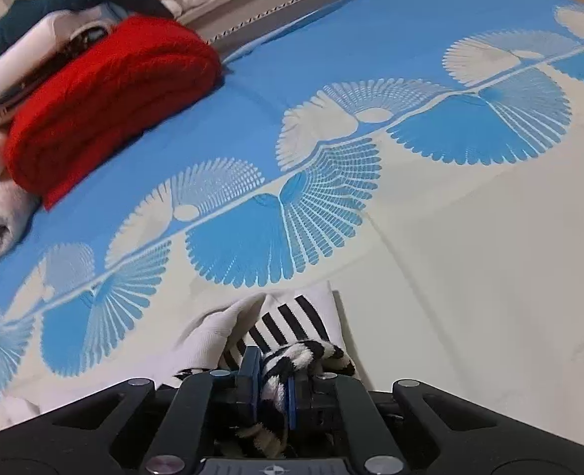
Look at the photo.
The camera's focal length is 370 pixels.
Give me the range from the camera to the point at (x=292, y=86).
around 64.2 centimetres
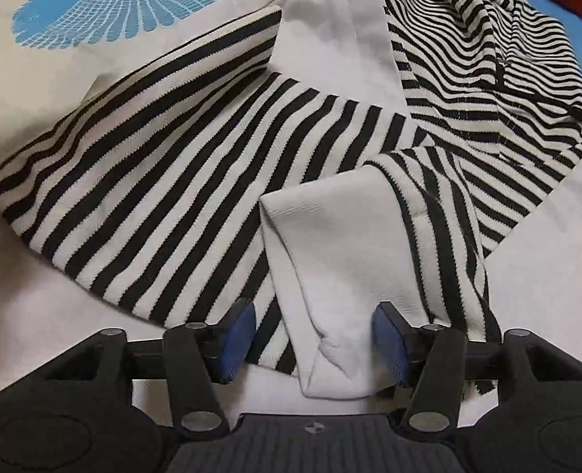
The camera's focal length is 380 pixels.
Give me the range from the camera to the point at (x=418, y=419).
around 5.8 centimetres
